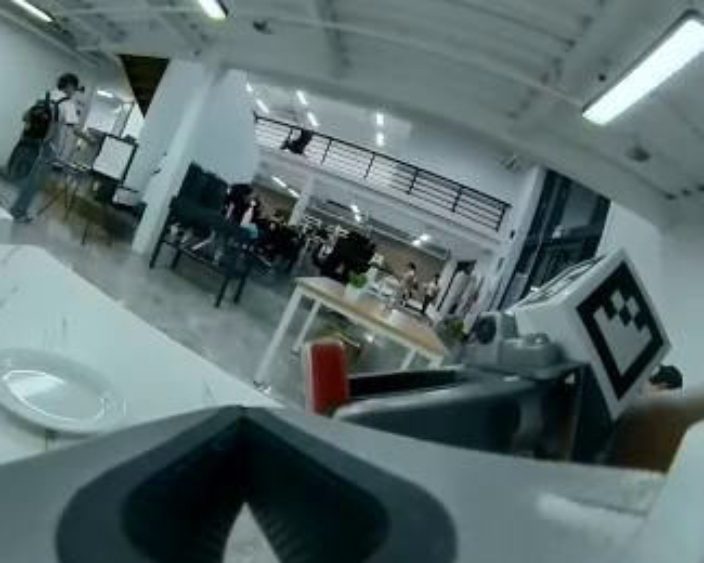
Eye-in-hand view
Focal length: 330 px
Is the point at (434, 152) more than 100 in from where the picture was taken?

yes

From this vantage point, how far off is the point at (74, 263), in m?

2.206 m

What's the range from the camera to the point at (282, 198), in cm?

548.2 cm

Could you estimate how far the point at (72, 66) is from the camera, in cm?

317.5 cm

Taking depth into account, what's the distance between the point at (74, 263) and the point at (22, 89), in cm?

374.4 cm

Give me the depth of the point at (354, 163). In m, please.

5.603 m

